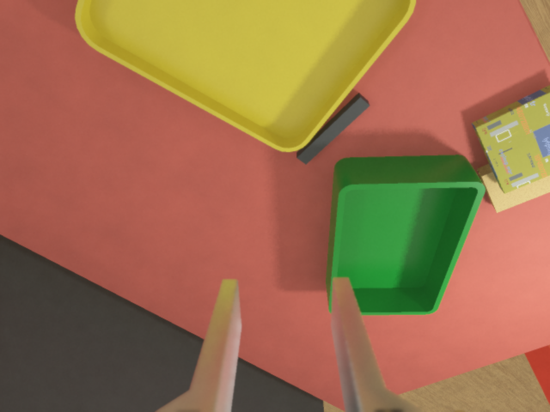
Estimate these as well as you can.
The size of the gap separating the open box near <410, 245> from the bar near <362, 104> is 3 cm.
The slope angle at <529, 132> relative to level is 13 degrees.
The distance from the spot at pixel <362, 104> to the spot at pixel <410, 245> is 22 cm.
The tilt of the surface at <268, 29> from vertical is 90 degrees.
